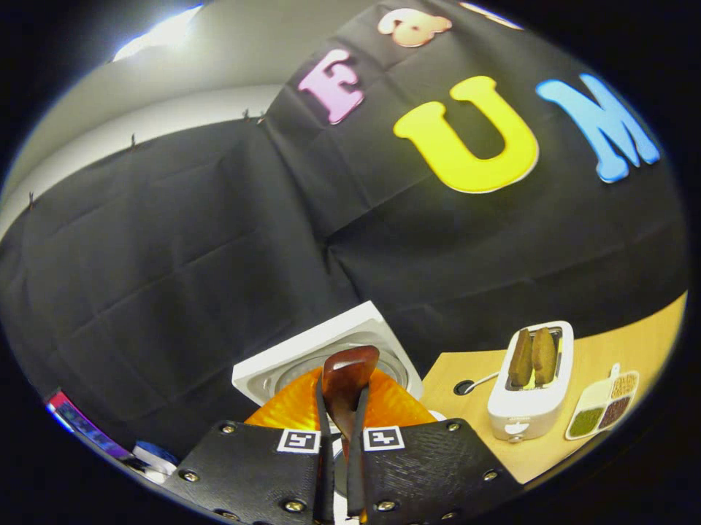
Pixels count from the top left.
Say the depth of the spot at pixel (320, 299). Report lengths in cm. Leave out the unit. 82.2
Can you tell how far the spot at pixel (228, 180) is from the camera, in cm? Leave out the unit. 84.9
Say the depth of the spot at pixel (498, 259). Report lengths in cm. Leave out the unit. 52.1
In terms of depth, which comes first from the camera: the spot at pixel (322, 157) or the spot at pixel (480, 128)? spot at pixel (480, 128)
